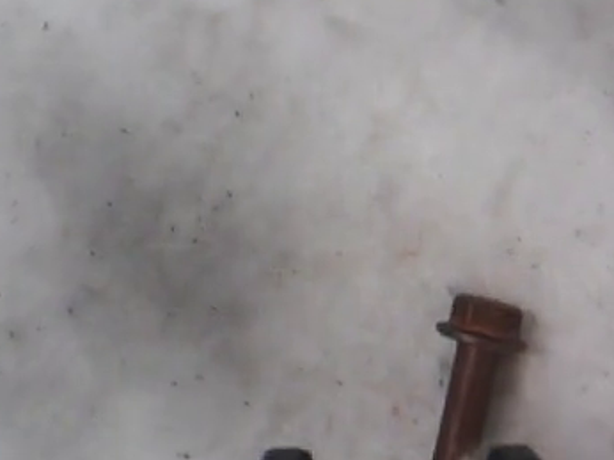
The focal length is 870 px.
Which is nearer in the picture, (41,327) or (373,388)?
(373,388)

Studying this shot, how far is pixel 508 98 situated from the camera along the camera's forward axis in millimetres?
199

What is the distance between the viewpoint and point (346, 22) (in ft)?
0.712

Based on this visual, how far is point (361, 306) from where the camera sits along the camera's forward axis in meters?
0.206

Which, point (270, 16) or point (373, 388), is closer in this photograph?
point (373, 388)

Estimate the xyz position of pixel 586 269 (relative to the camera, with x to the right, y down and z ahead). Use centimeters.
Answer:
(6.2, 0.9, 18.7)

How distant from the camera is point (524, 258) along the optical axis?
193mm

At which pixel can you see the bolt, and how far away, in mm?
(453, 450), 184 mm

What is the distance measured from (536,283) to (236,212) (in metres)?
0.078

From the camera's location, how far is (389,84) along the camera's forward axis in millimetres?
211

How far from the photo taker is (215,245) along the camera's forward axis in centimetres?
22.3

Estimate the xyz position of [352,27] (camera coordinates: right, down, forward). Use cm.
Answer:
(1.1, -5.0, 21.6)

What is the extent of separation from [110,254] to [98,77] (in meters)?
0.048

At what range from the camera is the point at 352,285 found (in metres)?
0.208

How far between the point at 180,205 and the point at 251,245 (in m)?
0.023

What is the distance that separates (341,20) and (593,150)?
7.0 centimetres

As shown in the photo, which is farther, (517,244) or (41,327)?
(41,327)

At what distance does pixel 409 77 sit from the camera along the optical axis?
20.9 centimetres
